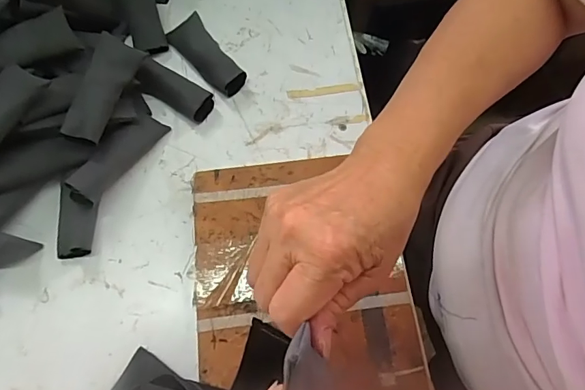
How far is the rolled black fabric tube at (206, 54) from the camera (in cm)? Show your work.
Endpoints: (180, 24), (237, 93)
True size ~ 9.4 cm
Size in the image = sqrt((237 - 180)**2 + (93 - 24)**2) = 89 px
Focal length ~ 440 px
Depth = focal length * true size / size in the image = 440 * 9.4 / 89 = 46.5 cm
